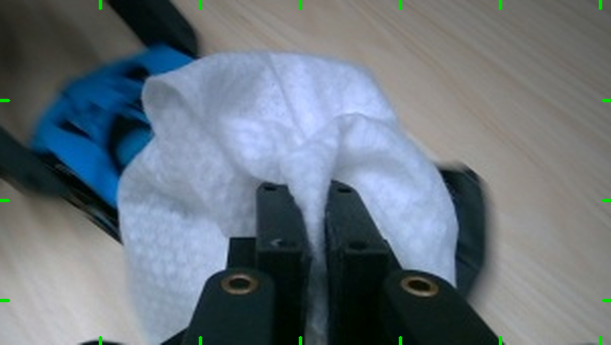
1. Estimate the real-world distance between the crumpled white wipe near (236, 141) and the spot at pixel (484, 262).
The segment joining the crumpled white wipe near (236, 141) and the spot at pixel (484, 262) has a length of 9.3 cm.
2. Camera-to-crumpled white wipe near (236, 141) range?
The z-distance from the camera to the crumpled white wipe near (236, 141) is 10.5 cm.
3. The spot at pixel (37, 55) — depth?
The distance between the lens and the spot at pixel (37, 55) is 18.5 cm.
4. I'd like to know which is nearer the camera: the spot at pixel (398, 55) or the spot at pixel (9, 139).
Of the two, the spot at pixel (398, 55) and the spot at pixel (9, 139), the one nearest the camera is the spot at pixel (9, 139).
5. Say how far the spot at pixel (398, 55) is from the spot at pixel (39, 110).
The spot at pixel (398, 55) and the spot at pixel (39, 110) are 15.5 cm apart.
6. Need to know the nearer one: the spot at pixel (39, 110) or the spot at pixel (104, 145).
Of the spot at pixel (39, 110) and the spot at pixel (104, 145), the lower depth value goes to the spot at pixel (104, 145).
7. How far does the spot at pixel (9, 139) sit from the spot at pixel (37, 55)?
The distance from the spot at pixel (37, 55) to the spot at pixel (9, 139) is 8.3 cm.
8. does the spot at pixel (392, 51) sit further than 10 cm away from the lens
Yes.
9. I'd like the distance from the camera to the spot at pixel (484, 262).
The camera sees the spot at pixel (484, 262) at a depth of 14.8 cm.
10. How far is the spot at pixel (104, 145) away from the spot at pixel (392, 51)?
The estimated distance from the spot at pixel (392, 51) to the spot at pixel (104, 145) is 13.3 cm.
